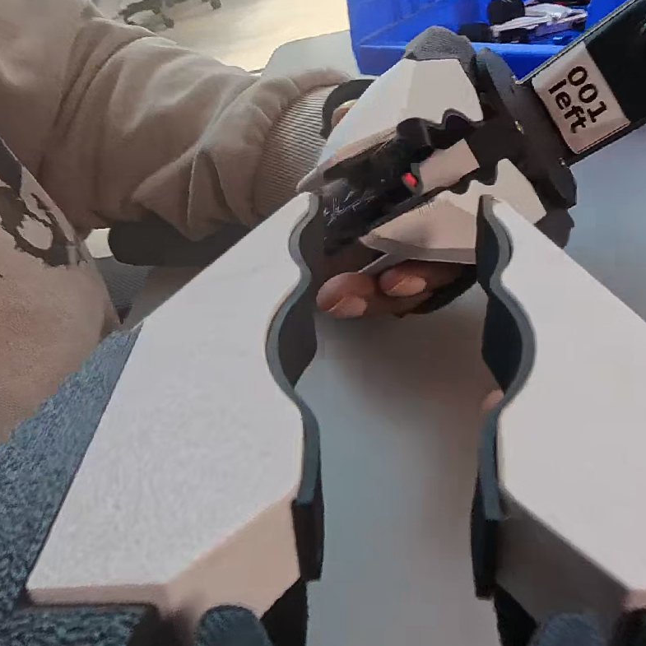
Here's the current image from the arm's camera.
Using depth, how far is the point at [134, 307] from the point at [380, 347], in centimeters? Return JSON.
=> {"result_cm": 16.5}
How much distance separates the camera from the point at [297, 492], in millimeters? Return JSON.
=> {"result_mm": 74}
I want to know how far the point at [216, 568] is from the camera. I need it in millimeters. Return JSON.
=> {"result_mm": 70}
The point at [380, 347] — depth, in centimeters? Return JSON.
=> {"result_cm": 30.2}
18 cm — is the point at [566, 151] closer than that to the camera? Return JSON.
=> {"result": false}
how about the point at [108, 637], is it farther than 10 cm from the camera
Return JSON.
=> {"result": false}
